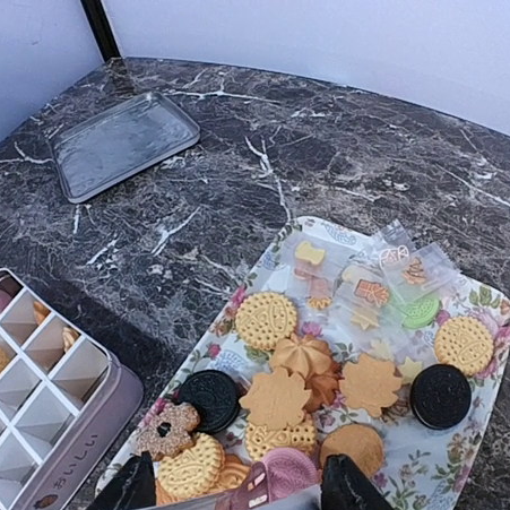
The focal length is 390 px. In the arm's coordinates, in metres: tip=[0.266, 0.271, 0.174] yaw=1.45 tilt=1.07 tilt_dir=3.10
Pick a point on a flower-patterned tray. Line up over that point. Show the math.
Flower-patterned tray: pixel (421, 480)
Where the gripper would land: (277, 495)
Error right in the image ≈ 0.096 m
Error up in the image ≈ 0.000 m
Image right, in the arm's axes = (cos(yaw), sin(yaw)) = (cos(1.45), sin(1.45)) = (0.121, 0.993)
Image up, in the arm's axes = (-sin(yaw), cos(yaw)) = (-0.993, 0.121)
Move = error right × image right + error up × image up = 0.096 × (0.121, 0.993) + 0.000 × (-0.993, 0.121) = (0.012, 0.095) m
Goal = tip + move = (0.266, 0.271) + (0.012, 0.095) = (0.278, 0.366) m
Length of the move = √(0.012² + 0.095²) = 0.096 m
Lined up to begin with (within 0.02 m)? 0.096 ≥ 0.02, so no
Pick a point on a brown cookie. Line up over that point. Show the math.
Brown cookie: pixel (166, 434)
Where the gripper would land: (277, 495)
Error right in the image ≈ -0.070 m
Error up in the image ≈ 0.039 m
Image right, in the arm's axes = (cos(yaw), sin(yaw)) = (cos(1.45), sin(1.45)) = (0.121, 0.993)
Image up, in the arm's axes = (-sin(yaw), cos(yaw)) = (-0.993, 0.121)
Move = error right × image right + error up × image up = -0.070 × (0.121, 0.993) + 0.039 × (-0.993, 0.121) = (-0.047, -0.065) m
Goal = tip + move = (0.266, 0.271) + (-0.047, -0.065) = (0.219, 0.206) m
Length of the move = √((-0.047)² + (-0.065)²) = 0.080 m
Lined up to begin with (within 0.02 m)? 0.080 ≥ 0.02, so no
